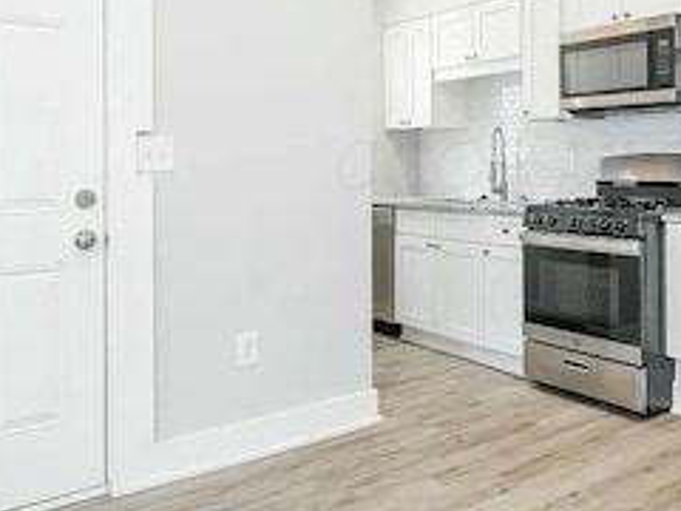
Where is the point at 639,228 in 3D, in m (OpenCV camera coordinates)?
(1.39, -0.12, 3.32)

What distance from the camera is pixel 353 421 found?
353 centimetres

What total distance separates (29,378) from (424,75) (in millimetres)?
3344

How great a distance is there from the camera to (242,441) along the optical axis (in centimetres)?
329

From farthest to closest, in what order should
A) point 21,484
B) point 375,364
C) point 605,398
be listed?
point 375,364 > point 605,398 > point 21,484

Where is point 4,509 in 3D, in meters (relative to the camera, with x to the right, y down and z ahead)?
(-1.04, 0.80, 2.93)

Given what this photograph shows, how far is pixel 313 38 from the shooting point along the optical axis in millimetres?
3282

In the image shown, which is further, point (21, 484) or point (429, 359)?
point (429, 359)

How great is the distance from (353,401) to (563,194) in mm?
1970

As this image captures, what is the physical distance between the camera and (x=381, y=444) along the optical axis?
10.9 feet

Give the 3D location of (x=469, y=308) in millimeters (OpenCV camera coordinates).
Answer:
(780, 296, 4452)

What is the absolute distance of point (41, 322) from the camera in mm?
2918

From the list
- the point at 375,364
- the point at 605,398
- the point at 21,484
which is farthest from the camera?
the point at 375,364

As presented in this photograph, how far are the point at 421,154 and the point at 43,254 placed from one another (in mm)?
3569

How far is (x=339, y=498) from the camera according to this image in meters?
2.86

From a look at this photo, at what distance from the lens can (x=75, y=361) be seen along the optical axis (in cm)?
298

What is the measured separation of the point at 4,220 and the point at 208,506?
1.18 m

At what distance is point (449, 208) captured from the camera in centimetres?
456

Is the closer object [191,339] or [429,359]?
[191,339]

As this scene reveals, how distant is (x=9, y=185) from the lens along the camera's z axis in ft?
9.24

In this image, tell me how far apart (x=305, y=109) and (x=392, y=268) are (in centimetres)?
203

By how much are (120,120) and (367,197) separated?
1086mm
